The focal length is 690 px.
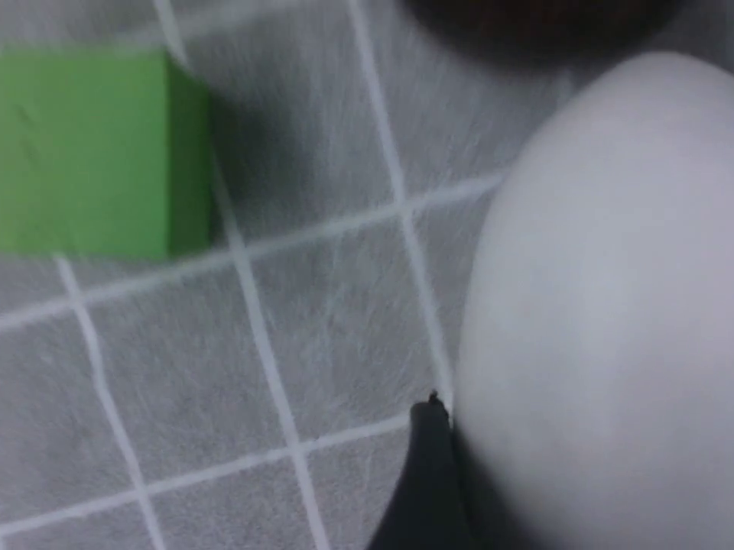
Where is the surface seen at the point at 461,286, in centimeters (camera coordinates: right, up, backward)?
(2.5, -0.3, -18.6)

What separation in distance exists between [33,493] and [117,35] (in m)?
0.126

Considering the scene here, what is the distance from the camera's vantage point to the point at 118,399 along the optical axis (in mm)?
188

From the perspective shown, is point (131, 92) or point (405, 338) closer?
point (131, 92)

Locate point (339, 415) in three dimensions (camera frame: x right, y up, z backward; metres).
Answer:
(-0.008, -0.039, -0.189)

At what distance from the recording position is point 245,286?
0.185 metres

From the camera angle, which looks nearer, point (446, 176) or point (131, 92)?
point (131, 92)

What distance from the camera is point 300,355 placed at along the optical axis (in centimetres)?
18.7

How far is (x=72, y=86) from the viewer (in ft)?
0.475

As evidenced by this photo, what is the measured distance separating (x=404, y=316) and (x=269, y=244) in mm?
41

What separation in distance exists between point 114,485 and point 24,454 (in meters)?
0.026

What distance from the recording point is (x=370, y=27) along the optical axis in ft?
0.584

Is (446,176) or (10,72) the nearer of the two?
(10,72)

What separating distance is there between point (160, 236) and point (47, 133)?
0.105ft

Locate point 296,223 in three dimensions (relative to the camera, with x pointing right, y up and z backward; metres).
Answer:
(-0.019, 0.014, -0.183)

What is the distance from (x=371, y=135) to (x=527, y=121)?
0.040m

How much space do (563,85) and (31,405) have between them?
0.166 m

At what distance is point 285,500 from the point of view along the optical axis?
7.51 inches

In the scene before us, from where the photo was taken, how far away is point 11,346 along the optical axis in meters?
0.187

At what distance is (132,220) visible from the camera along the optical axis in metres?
0.148

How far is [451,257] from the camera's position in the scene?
0.185m
